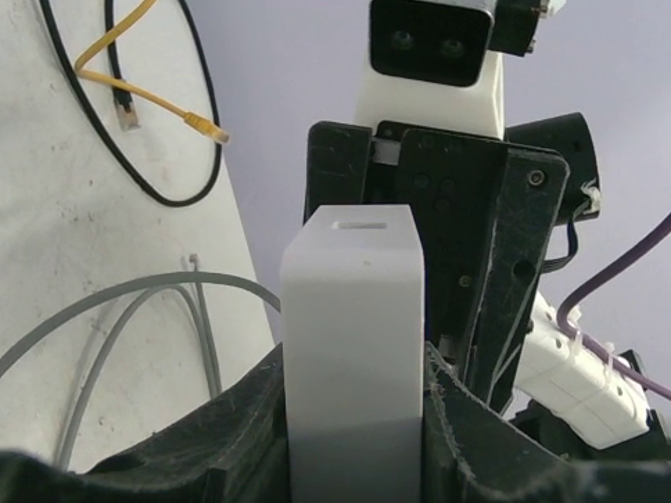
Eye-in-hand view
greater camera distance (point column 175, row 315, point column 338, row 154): Point column 175, row 315.
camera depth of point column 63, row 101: 47.3 cm.
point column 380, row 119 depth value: 23.2 cm.
